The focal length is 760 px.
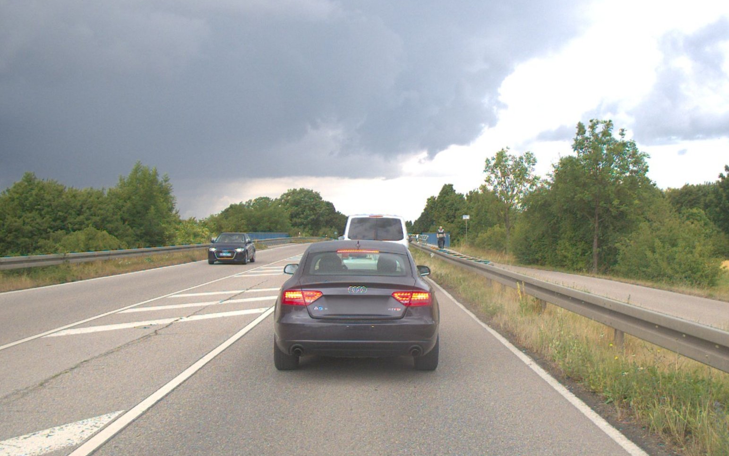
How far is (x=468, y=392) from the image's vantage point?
286 inches

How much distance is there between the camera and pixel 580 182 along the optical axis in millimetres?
31478

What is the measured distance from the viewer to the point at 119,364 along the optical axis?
8.80 meters

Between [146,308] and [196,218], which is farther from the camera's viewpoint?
[196,218]

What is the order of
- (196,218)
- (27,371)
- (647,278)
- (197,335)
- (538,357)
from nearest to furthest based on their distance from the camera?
1. (27,371)
2. (538,357)
3. (197,335)
4. (647,278)
5. (196,218)

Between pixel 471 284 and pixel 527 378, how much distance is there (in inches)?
430

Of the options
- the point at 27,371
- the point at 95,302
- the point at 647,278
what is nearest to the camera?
the point at 27,371

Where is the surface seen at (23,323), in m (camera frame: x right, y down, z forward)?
(-5.60, 1.50, 12.82)

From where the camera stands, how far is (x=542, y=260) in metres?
37.3

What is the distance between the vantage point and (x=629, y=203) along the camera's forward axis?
1209 inches

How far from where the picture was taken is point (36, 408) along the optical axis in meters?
6.58

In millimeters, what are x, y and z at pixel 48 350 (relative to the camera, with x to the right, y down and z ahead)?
(-3993, 1477, 9858)

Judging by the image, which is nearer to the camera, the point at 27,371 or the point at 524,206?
the point at 27,371

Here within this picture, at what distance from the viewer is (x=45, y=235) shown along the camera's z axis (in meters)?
40.6

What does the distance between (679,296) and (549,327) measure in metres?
9.89

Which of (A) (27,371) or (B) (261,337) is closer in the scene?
(A) (27,371)

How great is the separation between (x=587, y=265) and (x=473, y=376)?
24.9m

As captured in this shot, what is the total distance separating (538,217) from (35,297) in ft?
80.9

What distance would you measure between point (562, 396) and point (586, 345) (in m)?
1.81

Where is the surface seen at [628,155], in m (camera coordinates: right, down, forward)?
(10.38, -2.72, 29.59)

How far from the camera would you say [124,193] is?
46047 mm

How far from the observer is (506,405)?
22.3 ft

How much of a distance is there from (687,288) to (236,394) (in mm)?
16458
